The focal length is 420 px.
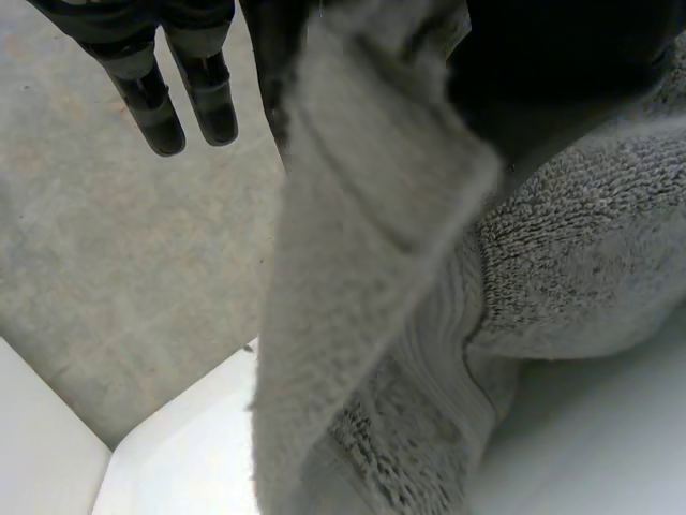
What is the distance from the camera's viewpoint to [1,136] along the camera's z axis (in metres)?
0.568

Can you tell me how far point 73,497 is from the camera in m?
0.499

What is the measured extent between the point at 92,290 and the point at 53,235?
94mm

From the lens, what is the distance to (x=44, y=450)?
1.681ft

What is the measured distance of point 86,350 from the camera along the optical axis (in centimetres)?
63.0

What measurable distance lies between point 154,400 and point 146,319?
0.439 feet

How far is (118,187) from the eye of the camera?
62.3 centimetres

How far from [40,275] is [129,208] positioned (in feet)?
0.506

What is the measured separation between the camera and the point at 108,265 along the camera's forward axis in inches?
24.75

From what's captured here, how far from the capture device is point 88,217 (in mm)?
614

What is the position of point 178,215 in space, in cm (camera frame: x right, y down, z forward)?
(-25.8, -7.2, 65.5)

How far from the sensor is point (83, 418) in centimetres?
63.3

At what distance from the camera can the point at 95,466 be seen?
573 millimetres

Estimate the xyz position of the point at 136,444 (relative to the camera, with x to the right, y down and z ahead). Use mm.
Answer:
(-295, 261, 594)

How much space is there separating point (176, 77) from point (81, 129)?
0.155 metres

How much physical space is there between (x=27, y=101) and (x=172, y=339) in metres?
0.392

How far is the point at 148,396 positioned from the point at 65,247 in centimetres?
26.0

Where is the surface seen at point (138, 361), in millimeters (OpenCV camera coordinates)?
(-322, 157, 656)
